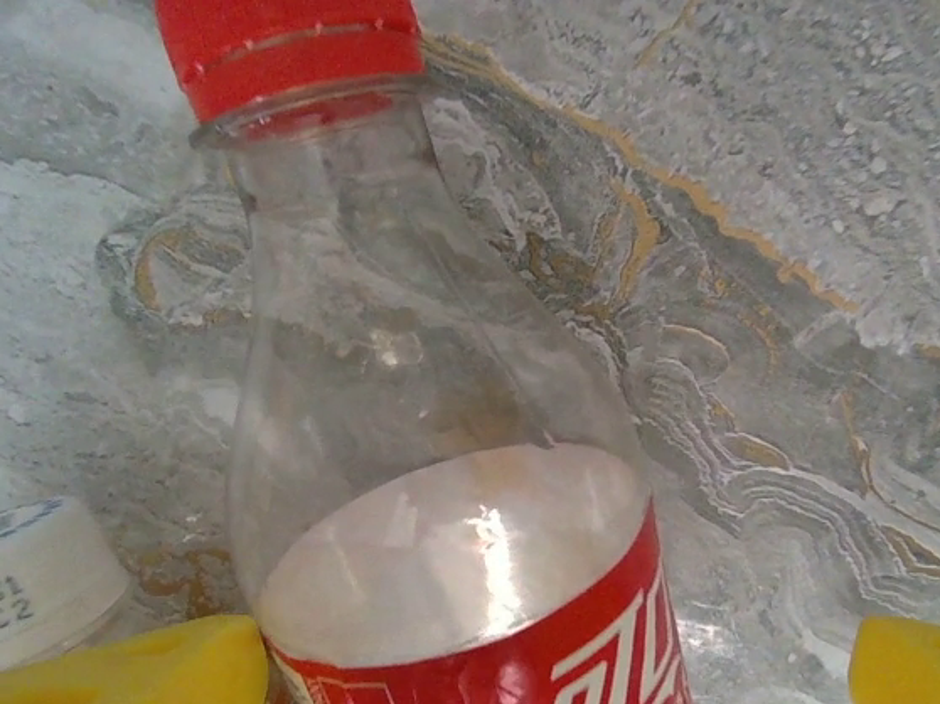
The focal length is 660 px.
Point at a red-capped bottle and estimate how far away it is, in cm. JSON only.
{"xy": [447, 560], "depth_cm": 8.1}
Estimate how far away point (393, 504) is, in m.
0.084
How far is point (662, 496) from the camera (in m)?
0.144
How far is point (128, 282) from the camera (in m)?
0.119
